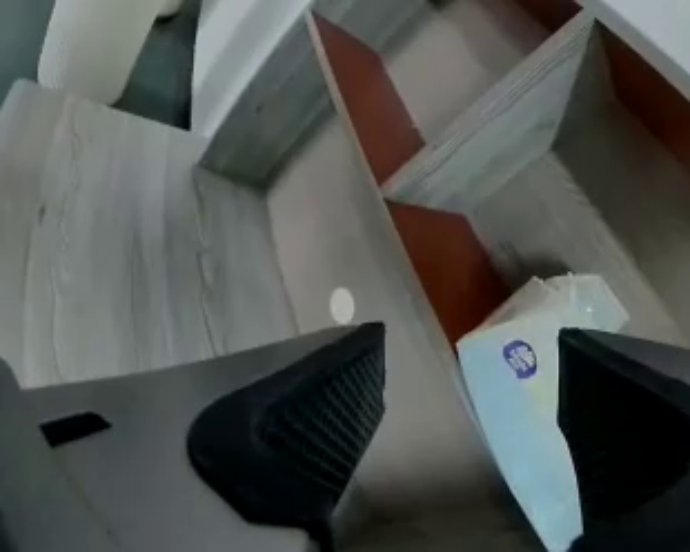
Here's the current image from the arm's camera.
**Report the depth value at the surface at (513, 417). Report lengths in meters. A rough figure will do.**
The surface at (513, 417) sits about 0.18 meters away.

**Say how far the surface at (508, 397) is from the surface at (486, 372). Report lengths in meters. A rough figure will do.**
They're about 0.02 meters apart.

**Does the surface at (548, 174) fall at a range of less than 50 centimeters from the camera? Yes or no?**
yes

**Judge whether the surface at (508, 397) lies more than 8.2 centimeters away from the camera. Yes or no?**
yes

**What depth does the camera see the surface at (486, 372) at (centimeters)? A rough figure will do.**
Estimated at 19 centimeters.

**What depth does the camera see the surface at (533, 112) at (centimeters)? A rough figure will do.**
About 20 centimeters.

